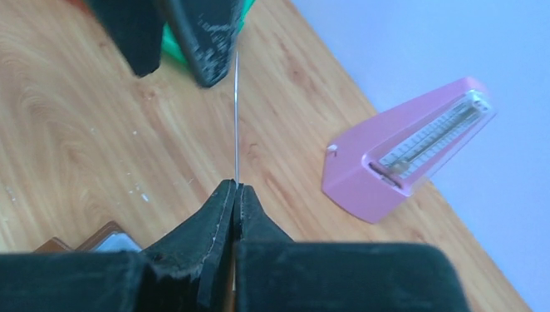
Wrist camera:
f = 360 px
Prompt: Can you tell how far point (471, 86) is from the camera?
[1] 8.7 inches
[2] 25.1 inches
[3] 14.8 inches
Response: [3]

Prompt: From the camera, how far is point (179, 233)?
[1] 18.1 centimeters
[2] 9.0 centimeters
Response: [2]

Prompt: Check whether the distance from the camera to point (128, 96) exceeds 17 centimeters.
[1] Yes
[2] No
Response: [1]

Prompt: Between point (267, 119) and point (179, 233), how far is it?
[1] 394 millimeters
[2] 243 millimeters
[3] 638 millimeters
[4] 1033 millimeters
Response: [1]

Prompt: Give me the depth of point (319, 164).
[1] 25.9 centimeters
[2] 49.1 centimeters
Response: [2]

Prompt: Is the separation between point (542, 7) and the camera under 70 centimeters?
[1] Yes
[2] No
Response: [1]

